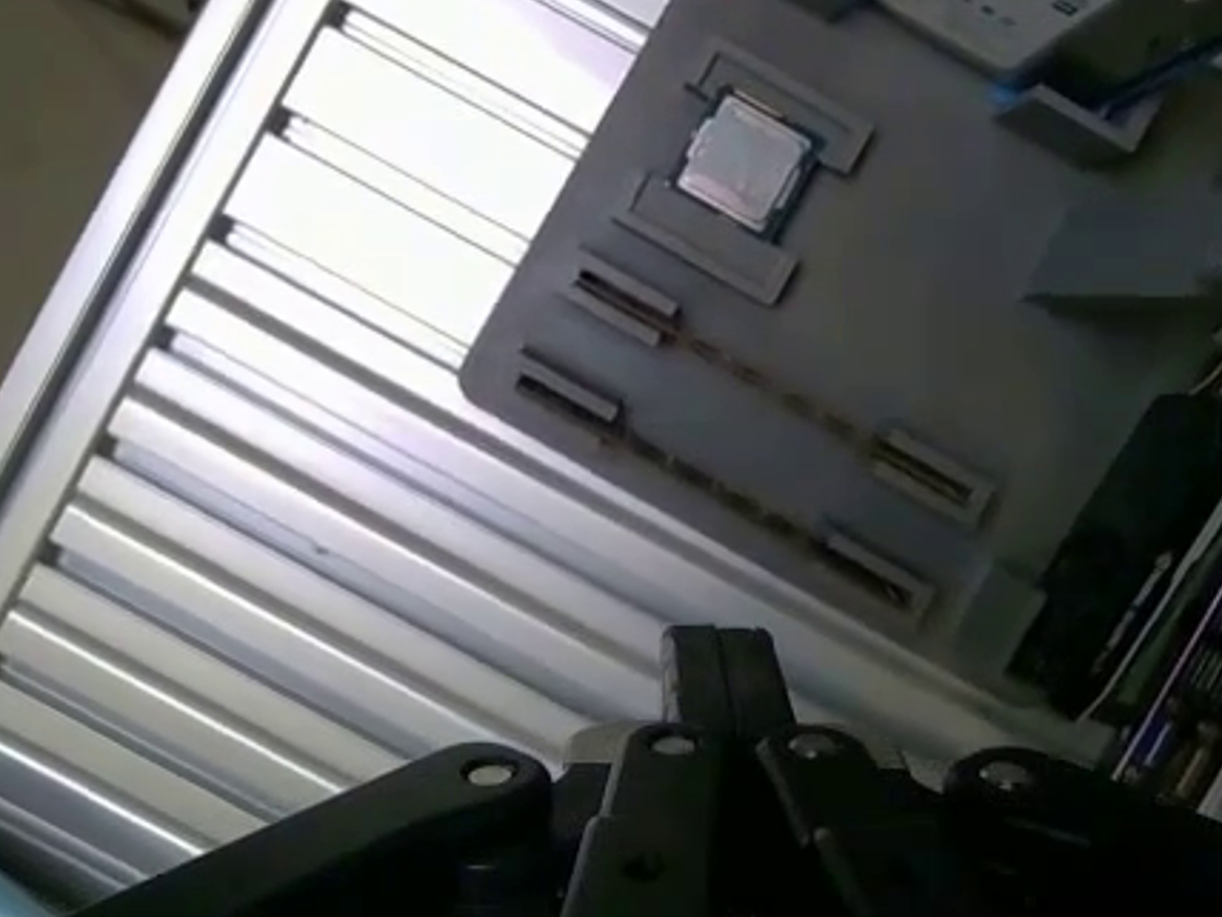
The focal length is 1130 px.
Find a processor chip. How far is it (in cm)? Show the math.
Position in the image: (746, 161)
Edge pixels: (694, 134), (796, 191)
Size in pixels = sqrt((796 - 694)^2 + (191 - 134)^2) = 117 px
Physical size ≈ 3.6 cm
Distance from the camera = focal length * physical size / size in pixels = 1130 * 3.6 / 117 = 34.8 cm
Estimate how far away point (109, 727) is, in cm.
36.5
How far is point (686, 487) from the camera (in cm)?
35.6
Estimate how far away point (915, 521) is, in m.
0.357
